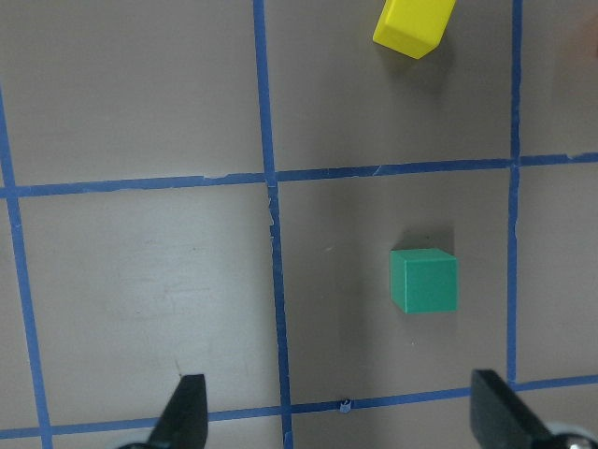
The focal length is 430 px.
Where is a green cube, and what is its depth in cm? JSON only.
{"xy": [424, 275], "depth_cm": 38.6}
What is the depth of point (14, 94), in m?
0.386
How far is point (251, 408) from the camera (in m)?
0.445
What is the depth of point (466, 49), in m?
0.411
